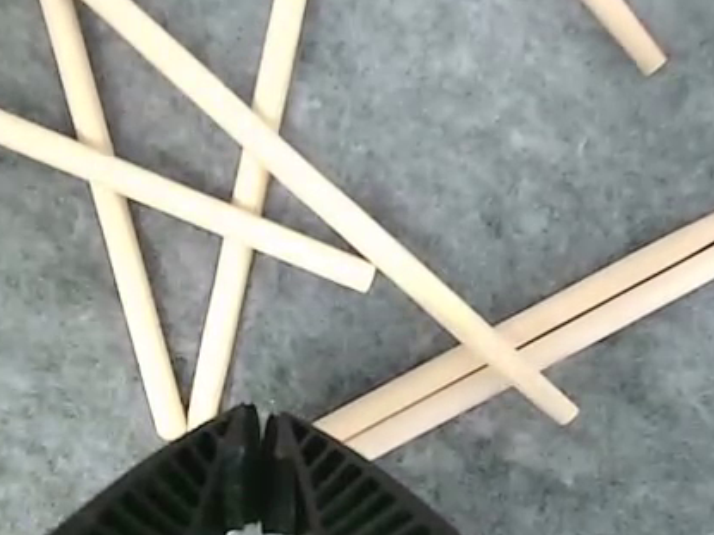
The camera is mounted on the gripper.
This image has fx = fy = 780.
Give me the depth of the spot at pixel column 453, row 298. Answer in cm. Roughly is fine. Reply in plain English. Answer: I'd say 15 centimetres.
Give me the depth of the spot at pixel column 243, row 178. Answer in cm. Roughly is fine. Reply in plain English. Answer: I'd say 14 centimetres.
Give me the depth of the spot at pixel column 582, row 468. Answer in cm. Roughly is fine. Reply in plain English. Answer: I'd say 16 centimetres.
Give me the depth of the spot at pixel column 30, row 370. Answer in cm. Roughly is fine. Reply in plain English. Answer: I'd say 14 centimetres.
